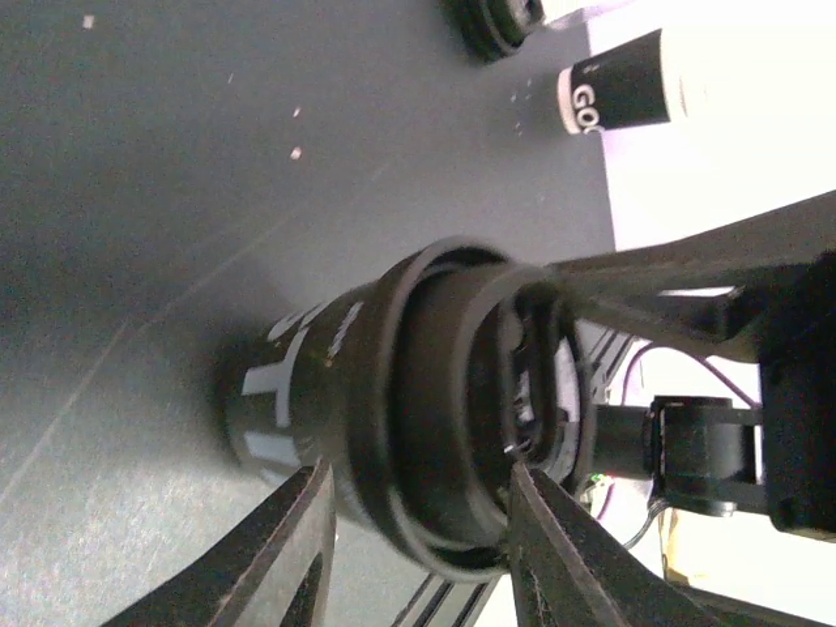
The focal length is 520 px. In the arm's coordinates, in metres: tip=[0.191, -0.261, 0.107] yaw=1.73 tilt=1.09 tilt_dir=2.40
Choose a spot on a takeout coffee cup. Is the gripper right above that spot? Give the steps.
Takeout coffee cup: pixel (268, 392)
Spot straight below the gripper: (373, 486)
Gap right in the picture ≈ 0.015 m (measured parallel to the ground, though from here the point appears left of the landing spot)
Gap up in the picture ≈ 0.018 m
Picture right, in the arm's axes = (cos(yaw), sin(yaw)) = (cos(1.73), sin(1.73)) = (-0.159, 0.987)
Picture up, in the arm's axes = (-sin(yaw), cos(yaw)) = (-0.987, -0.159)
Move = gap right × picture right + gap up × picture up = 0.015 × (-0.159, 0.987) + 0.018 × (-0.987, -0.159) = (-0.020, 0.012) m
Target = tip + move = (0.191, -0.261) + (-0.020, 0.012) = (0.171, -0.249) m
Length of the move = √((-0.020)² + 0.012²) = 0.023 m
Lined up (within 0.02 m)? 0.023 ≥ 0.02, so no
